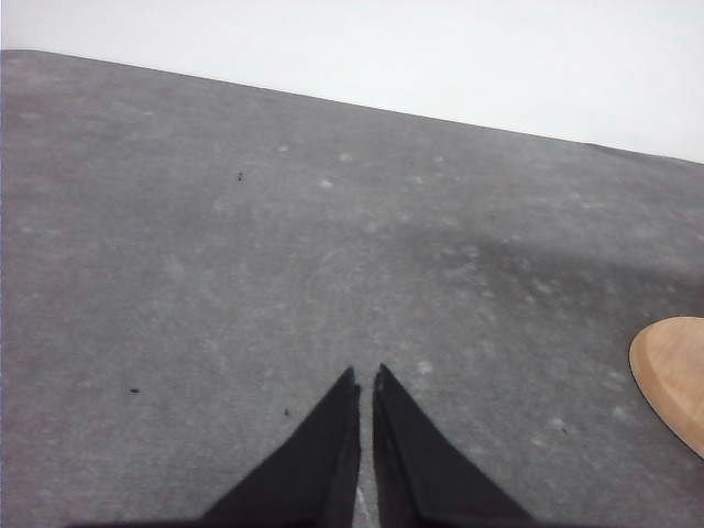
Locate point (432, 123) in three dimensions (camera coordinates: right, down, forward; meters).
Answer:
(0.092, -0.194, 0.695)

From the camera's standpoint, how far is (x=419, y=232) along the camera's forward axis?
427 mm

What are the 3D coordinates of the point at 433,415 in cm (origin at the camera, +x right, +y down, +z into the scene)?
(3.6, 8.0, 26.4)

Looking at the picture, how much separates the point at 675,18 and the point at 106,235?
0.71 m

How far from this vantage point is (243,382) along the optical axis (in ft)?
0.85

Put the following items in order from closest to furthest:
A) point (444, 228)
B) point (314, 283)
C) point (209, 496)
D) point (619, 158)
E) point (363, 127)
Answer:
1. point (209, 496)
2. point (314, 283)
3. point (444, 228)
4. point (363, 127)
5. point (619, 158)

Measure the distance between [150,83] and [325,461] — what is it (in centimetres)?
65.1

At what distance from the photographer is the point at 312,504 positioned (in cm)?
7.2

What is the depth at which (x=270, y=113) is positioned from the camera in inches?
23.97

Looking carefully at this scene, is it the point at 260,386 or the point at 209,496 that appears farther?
the point at 260,386

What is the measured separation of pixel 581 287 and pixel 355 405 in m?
0.34

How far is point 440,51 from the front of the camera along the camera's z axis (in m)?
0.66

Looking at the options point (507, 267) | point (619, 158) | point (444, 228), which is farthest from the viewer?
point (619, 158)

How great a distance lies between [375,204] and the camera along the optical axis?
1.503ft

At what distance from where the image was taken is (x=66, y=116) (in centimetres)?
49.8

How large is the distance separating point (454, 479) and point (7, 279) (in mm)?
310

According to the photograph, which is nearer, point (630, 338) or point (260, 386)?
point (260, 386)

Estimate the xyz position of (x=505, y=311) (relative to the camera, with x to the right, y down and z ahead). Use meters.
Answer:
(0.098, 0.034, 0.353)

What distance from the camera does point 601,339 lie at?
1.135 feet

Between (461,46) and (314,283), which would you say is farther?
(461,46)

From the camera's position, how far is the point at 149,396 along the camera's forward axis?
243 millimetres

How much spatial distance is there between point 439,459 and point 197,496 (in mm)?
160

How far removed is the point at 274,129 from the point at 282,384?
379 millimetres
